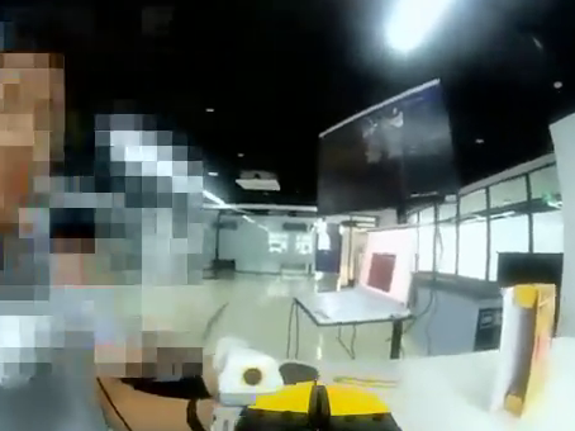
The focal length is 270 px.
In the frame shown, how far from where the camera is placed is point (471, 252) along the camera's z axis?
3602mm

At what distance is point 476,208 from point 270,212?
3.537 metres

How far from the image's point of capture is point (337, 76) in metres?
2.250

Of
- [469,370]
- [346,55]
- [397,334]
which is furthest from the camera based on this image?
[346,55]

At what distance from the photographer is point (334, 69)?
85.18 inches

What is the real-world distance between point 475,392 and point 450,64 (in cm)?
244.2

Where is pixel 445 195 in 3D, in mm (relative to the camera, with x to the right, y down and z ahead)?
(379, -60, 570)

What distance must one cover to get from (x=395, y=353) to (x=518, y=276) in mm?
2981

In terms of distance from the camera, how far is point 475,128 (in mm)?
2455

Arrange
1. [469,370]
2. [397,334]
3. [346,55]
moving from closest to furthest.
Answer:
[469,370]
[397,334]
[346,55]

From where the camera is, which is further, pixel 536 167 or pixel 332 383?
pixel 536 167

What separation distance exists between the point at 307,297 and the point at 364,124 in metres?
0.613

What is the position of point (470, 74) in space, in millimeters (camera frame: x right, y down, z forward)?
(1575, -1387, 1767)

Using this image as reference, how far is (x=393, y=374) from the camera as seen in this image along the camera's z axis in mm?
508

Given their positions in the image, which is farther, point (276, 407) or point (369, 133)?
point (369, 133)

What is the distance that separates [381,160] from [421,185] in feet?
0.564

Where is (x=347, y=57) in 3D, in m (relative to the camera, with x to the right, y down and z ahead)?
(0.466, -1.399, 1.999)

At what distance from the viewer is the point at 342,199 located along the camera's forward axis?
93.5cm

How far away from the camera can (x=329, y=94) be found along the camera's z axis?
251.2 cm

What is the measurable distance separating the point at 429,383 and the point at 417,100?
2.425 feet

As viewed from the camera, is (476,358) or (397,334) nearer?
(476,358)

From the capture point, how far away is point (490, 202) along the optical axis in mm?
3315

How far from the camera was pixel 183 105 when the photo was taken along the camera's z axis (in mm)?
2724
